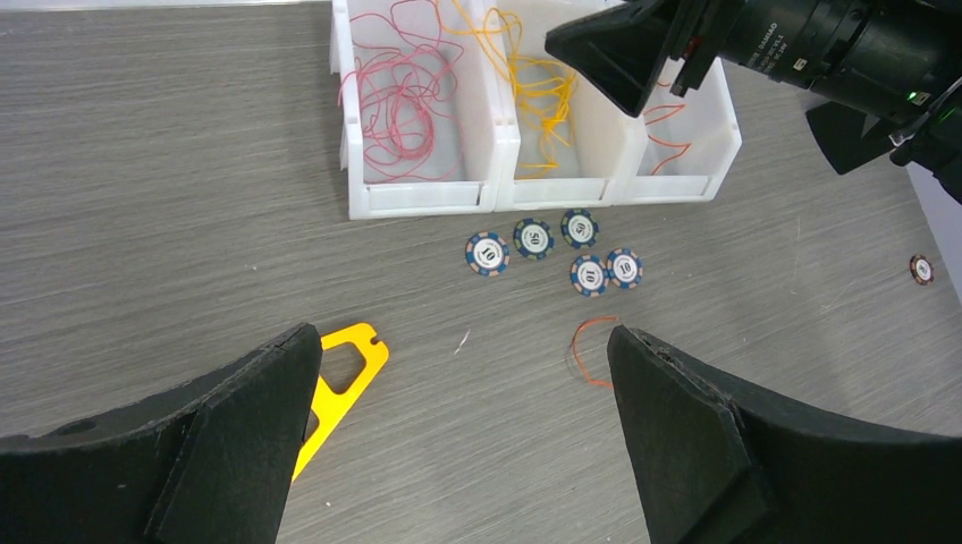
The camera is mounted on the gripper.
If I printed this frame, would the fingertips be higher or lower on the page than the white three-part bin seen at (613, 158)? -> lower
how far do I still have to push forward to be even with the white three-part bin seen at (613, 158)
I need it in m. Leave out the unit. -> 0.278
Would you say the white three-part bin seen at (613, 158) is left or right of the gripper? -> right
